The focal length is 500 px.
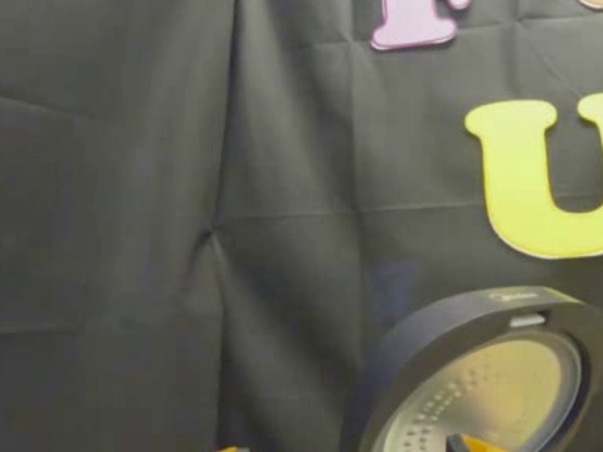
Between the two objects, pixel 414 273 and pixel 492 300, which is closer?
pixel 492 300

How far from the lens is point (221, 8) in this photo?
3.786 feet

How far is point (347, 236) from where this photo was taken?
94.3 cm

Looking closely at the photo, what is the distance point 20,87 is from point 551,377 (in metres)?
0.852

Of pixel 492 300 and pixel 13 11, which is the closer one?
pixel 492 300

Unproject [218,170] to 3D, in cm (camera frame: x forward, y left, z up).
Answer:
(110.2, 19.1, 14.1)

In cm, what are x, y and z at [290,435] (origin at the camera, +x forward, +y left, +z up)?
(95.0, 3.2, -50.0)

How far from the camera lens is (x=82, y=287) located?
76.9 centimetres

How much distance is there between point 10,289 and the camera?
65.3cm

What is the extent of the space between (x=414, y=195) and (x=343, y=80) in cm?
32.9

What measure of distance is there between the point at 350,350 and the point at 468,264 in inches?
11.45

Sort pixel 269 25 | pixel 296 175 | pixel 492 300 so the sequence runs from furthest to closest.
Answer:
pixel 269 25 > pixel 296 175 > pixel 492 300

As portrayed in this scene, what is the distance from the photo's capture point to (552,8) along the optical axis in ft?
2.717

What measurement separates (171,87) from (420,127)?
0.531m

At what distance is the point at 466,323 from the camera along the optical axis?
11.49 inches

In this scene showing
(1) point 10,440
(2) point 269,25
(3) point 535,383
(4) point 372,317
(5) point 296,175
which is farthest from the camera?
(2) point 269,25

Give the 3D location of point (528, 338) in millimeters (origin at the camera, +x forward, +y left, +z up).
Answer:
(339, -171, -100)

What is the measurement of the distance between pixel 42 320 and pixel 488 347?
2.162 feet

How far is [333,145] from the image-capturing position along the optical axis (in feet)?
3.231

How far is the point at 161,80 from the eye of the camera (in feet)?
3.179

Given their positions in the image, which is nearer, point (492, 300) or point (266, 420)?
point (492, 300)

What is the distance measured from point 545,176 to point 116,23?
891 mm

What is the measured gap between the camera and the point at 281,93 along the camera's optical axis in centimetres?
105.9
